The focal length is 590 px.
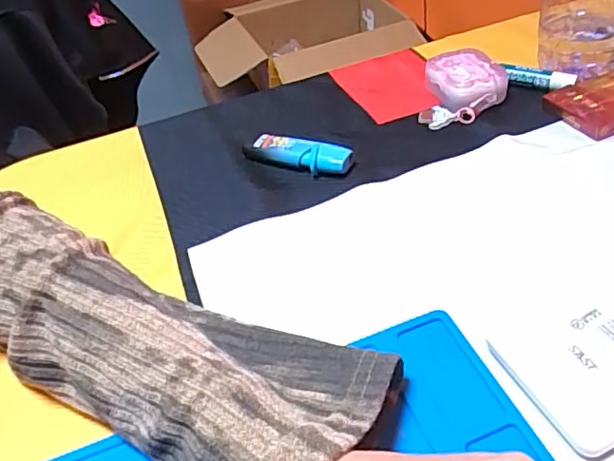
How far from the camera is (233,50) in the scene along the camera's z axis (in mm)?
1090

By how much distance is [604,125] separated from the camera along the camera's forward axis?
0.399 meters

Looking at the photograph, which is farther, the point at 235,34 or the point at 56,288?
the point at 235,34

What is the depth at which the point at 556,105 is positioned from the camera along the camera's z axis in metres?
0.424

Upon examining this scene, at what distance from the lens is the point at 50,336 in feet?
0.907

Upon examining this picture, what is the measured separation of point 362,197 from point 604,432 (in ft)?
0.673

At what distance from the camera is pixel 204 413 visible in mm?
219

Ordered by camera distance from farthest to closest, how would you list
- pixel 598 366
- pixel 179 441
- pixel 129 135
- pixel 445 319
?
pixel 129 135, pixel 445 319, pixel 598 366, pixel 179 441

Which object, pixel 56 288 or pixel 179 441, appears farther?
pixel 56 288

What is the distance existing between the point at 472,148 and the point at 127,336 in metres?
0.270

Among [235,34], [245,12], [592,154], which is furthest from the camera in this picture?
[245,12]

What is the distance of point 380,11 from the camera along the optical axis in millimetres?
1204

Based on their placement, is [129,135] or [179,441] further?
[129,135]

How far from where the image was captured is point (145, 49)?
904 millimetres

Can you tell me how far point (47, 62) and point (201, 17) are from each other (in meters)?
0.546

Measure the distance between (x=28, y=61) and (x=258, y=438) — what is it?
0.734 metres

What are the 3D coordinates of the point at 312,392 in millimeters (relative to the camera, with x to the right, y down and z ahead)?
(3, 68, 255)

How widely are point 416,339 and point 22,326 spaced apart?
18.5 cm

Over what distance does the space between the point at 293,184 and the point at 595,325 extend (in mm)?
214

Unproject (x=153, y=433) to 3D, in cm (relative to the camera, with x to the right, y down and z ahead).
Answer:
(-6.0, 7.9, 24.1)

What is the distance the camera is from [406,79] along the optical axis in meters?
0.499

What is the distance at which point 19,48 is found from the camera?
2.544ft

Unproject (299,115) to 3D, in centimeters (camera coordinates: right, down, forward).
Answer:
(-0.6, -9.4, 47.6)
